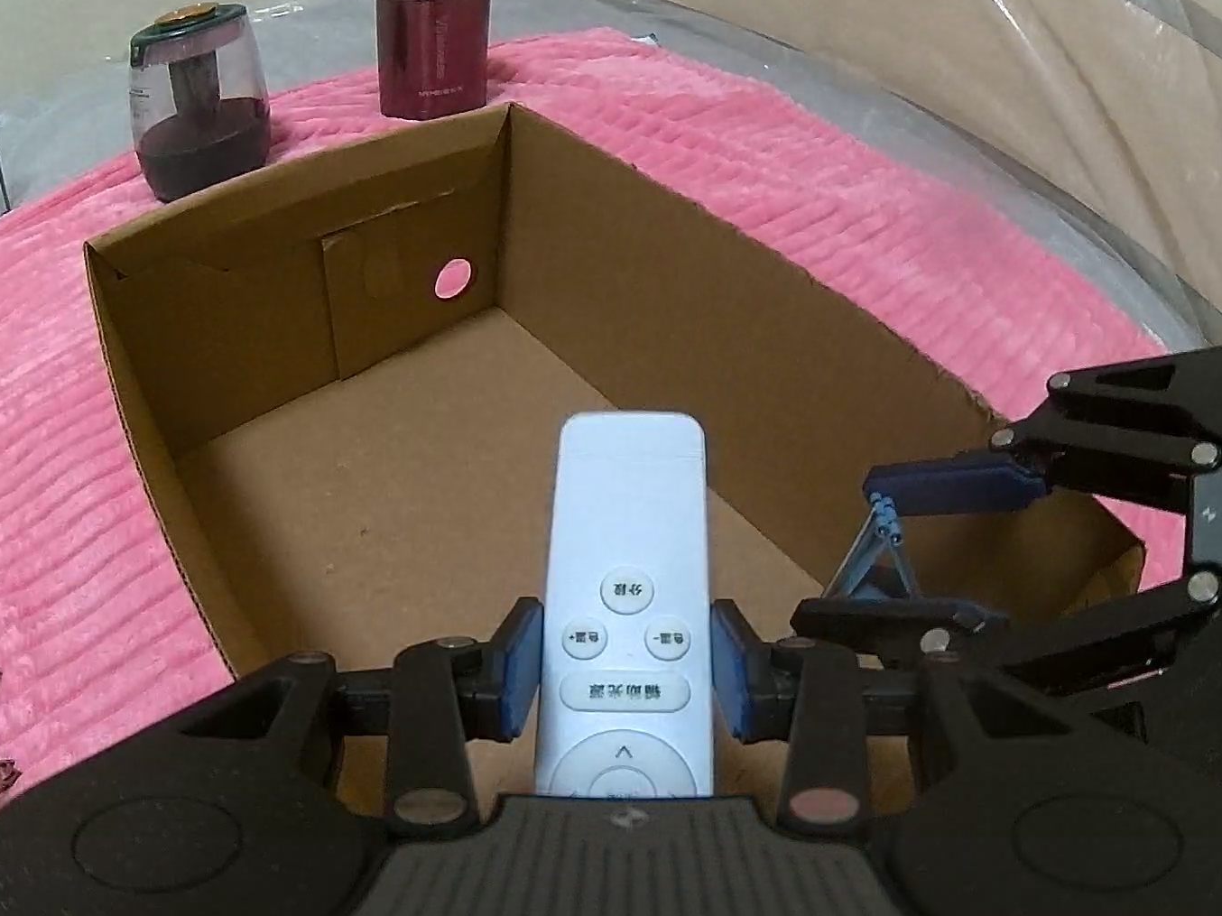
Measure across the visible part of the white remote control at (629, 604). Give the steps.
Real span ≈ 3.7 cm
Endpoints: (543, 604), (710, 604)
Span in pixels = 710 - 543 = 167 px
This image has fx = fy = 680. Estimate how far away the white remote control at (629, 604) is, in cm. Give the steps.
Distance from the camera = focal length · real span / span in pixels = 680 · 3.7 / 167 = 15.1 cm
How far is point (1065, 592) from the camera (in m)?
0.194
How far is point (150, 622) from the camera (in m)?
0.231
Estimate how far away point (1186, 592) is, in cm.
9.9
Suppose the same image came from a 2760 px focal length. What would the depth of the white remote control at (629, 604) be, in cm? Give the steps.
Distance from the camera = focal length · real span / span in pixels = 2760 · 3.7 / 167 = 61.1 cm
